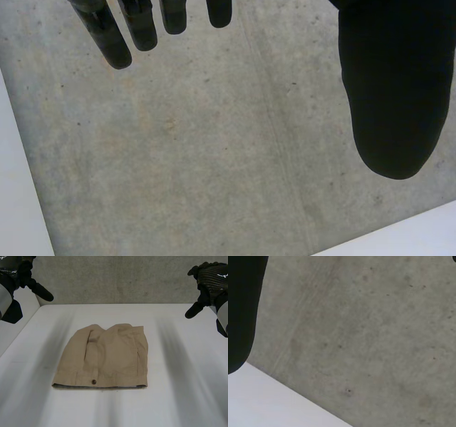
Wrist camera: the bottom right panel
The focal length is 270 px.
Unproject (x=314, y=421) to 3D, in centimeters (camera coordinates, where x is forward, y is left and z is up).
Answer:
(65.8, 6.4, -18.8)

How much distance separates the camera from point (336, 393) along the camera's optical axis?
72.9 centimetres

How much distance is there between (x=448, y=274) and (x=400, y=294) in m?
0.127

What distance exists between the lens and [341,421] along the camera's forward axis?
72.0cm

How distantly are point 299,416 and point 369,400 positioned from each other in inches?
7.05

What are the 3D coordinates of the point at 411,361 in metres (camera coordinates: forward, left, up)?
(0.665, -0.175, -0.050)

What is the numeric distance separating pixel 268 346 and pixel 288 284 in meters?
0.175

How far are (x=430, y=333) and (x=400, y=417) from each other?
0.760 feet

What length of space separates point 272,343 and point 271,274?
0.601 feet

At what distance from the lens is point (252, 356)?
78.5 centimetres

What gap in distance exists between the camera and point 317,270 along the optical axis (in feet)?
2.337

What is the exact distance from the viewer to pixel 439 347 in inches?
25.31

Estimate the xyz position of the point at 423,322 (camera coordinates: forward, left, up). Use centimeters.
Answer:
(64.8, -20.1, 4.7)

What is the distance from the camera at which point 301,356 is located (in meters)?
0.746

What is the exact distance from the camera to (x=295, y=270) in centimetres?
72.8

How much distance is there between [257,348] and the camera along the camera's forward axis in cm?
77.8

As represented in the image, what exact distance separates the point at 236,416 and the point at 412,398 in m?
0.399

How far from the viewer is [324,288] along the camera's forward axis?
2.333 feet
